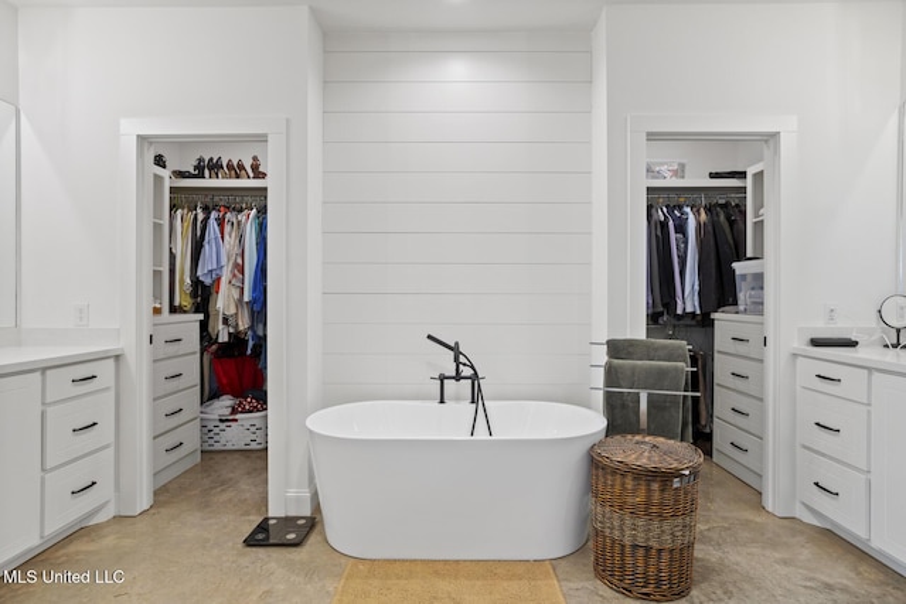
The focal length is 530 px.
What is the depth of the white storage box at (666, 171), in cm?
411.3
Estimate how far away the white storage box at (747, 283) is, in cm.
335.0
